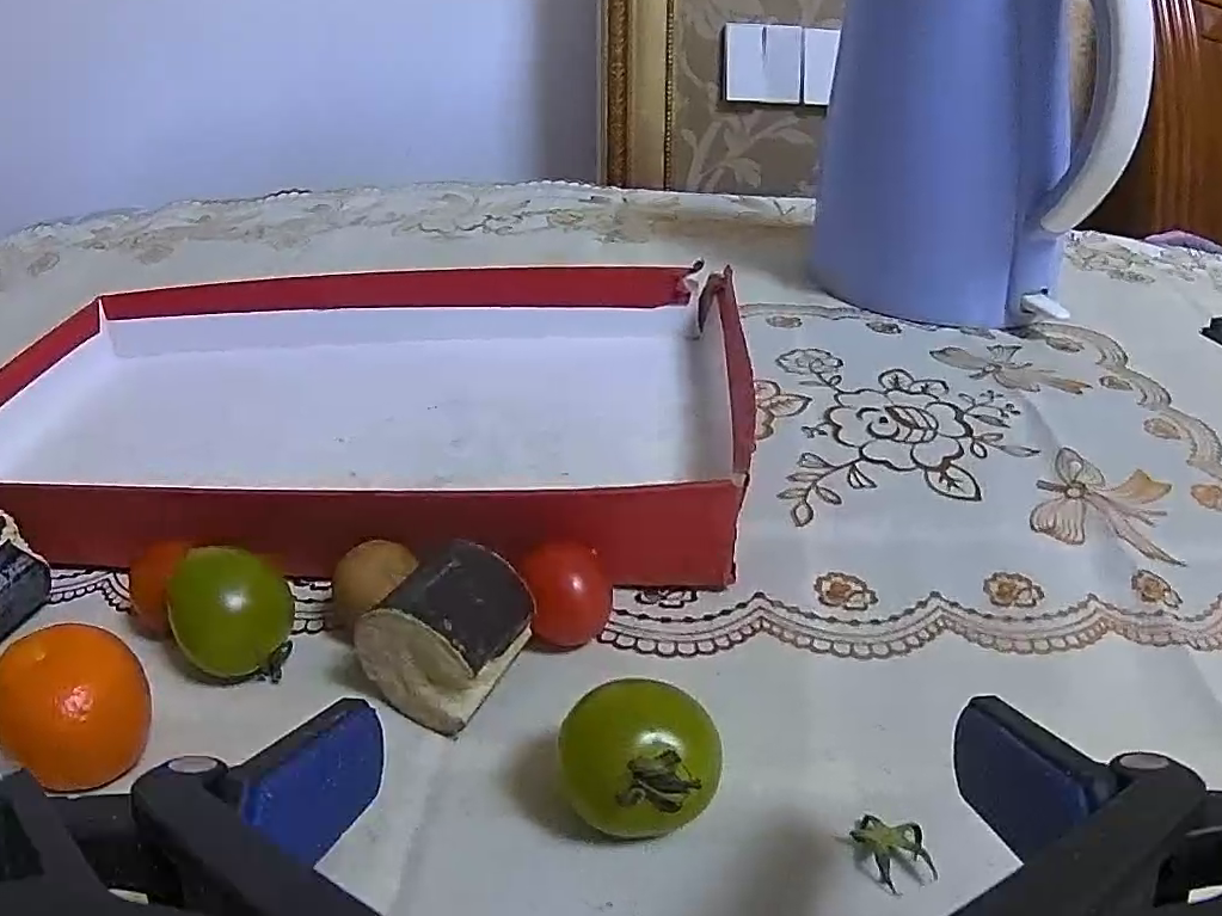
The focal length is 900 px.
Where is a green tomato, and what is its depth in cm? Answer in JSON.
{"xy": [637, 745], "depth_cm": 16.6}
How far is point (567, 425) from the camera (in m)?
0.331
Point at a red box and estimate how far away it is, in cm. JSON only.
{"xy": [306, 417], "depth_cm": 33.2}
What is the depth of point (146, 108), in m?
0.871
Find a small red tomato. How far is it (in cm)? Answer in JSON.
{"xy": [564, 573], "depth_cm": 22.2}
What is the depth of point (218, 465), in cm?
30.0
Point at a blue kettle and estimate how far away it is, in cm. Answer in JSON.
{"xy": [956, 185], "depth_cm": 41.2}
